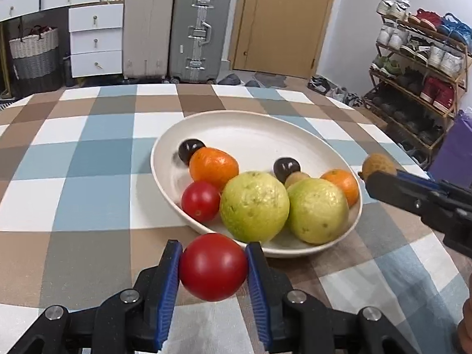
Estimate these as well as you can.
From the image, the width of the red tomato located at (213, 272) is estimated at 30 millimetres.
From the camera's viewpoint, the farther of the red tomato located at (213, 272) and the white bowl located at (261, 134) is the white bowl.
